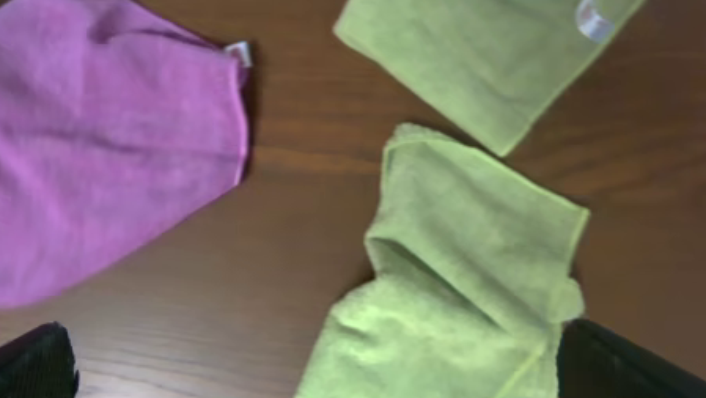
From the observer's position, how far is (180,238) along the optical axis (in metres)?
0.394

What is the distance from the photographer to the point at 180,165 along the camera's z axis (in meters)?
0.391

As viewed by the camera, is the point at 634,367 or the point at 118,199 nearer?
the point at 634,367

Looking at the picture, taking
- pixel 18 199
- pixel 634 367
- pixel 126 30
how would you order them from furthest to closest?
pixel 126 30 → pixel 18 199 → pixel 634 367

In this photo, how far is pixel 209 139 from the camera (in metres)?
0.396

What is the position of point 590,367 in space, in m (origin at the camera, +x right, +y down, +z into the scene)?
(0.039, 0.028, 0.090)

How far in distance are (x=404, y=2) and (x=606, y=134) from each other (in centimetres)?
18.9

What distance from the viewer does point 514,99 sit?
400mm

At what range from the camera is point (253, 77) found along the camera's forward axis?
41.2 cm

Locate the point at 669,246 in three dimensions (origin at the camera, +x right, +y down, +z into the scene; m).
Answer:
(0.236, 0.035, 0.406)

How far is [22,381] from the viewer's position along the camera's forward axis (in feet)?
0.250

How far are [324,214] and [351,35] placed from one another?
14.3 centimetres

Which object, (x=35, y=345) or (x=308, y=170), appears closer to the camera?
(x=35, y=345)

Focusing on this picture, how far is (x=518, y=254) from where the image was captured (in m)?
0.378

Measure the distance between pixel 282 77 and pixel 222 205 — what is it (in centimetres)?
11.5

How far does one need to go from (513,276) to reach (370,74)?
0.189m

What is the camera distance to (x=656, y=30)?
427 mm

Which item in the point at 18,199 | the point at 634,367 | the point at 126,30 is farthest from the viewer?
the point at 126,30

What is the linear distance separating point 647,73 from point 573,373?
1.320ft

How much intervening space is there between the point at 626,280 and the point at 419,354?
0.546ft

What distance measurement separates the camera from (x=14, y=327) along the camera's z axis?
1.249ft

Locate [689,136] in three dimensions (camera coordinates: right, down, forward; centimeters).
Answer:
(26.1, -5.0, 41.7)
